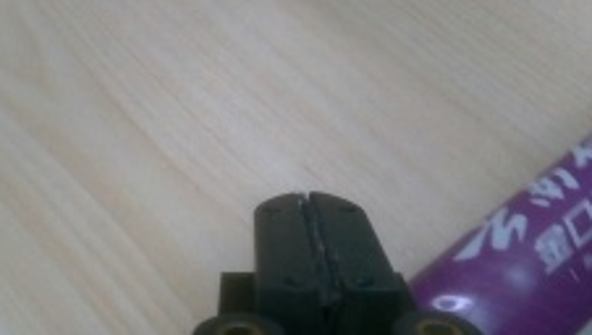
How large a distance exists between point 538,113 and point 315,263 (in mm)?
91

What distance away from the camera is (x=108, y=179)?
14.0cm

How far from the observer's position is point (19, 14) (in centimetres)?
16.3

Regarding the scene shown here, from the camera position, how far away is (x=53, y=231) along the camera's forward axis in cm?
13.4

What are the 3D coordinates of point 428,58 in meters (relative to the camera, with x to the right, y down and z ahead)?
(0.035, -0.029, 0.156)

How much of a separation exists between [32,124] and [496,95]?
121 millimetres

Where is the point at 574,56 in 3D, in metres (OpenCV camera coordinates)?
(0.073, -0.029, 0.157)

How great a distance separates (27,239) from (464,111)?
0.373 ft

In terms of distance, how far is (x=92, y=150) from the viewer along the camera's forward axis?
0.472 feet

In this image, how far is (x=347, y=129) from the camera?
0.481 feet

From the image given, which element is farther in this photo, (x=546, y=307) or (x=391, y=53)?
(x=391, y=53)

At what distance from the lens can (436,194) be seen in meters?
0.14

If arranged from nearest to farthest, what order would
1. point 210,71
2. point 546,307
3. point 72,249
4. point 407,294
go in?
point 407,294
point 546,307
point 72,249
point 210,71

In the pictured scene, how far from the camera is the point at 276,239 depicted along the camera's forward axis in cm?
9.0

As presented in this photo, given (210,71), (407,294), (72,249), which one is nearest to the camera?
(407,294)

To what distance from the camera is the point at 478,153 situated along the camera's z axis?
0.472 feet

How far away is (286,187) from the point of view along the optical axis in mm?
139

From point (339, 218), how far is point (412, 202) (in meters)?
0.05

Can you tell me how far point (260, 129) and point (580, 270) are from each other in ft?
0.26

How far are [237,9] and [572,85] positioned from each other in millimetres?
91

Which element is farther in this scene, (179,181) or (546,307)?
(179,181)

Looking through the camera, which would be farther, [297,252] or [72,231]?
[72,231]

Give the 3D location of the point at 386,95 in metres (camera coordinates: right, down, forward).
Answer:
(0.023, -0.018, 0.151)
